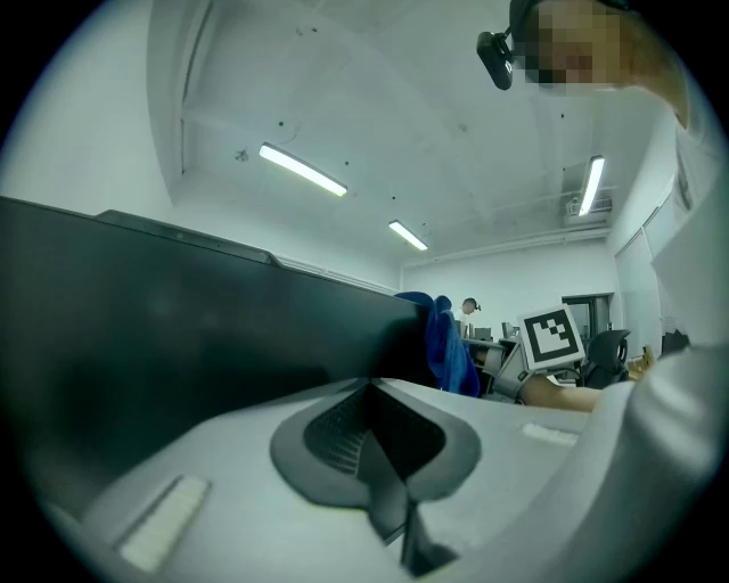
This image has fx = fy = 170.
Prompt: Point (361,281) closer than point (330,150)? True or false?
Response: false

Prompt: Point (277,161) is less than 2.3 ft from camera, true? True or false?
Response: false

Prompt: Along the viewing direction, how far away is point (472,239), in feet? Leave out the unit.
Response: 11.5

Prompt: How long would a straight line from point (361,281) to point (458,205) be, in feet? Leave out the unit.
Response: 8.3

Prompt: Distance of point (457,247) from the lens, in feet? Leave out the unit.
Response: 12.3

